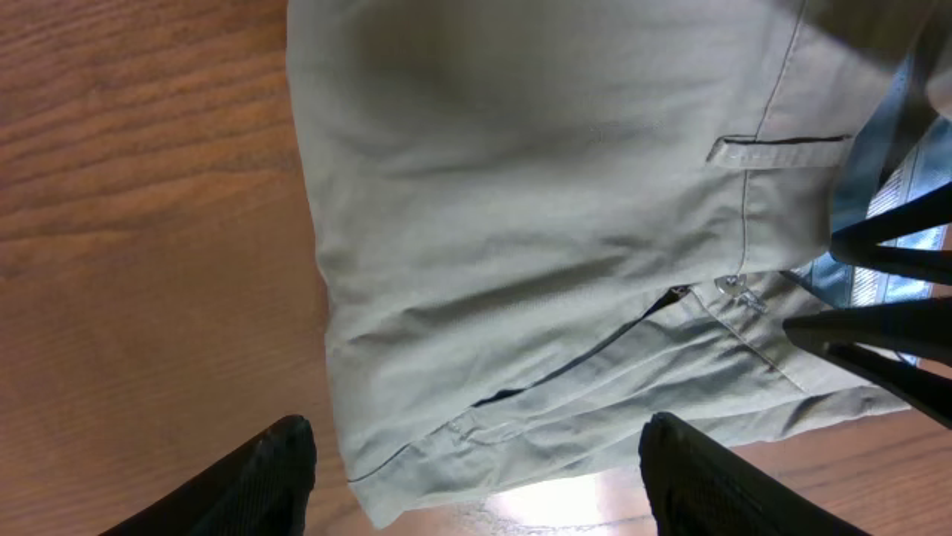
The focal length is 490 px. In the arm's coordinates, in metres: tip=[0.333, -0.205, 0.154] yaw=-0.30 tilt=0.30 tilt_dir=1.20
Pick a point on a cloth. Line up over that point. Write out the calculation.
Cloth: at (524, 127)
Going straight down, the gripper lands at: (471, 310)
Error right in the image ≈ 0.019 m
Error up in the image ≈ 0.072 m
Image right, in the arm's axes = (cos(yaw), sin(yaw)) = (cos(-0.30), sin(-0.30)) = (0.955, -0.296)
Image up, in the arm's axes = (-sin(yaw), cos(yaw)) = (0.296, 0.955)
Move = error right × image right + error up × image up = 0.019 × (0.955, -0.296) + 0.072 × (0.296, 0.955) = (0.039, 0.063) m
New position = tip + move = (0.333, -0.205) + (0.039, 0.063) = (0.372, -0.142) m
Length of the move = √(0.039² + 0.063²) = 0.074 m
Lined up before moving (within 0.02 m)? 0.074 ≥ 0.02, so no
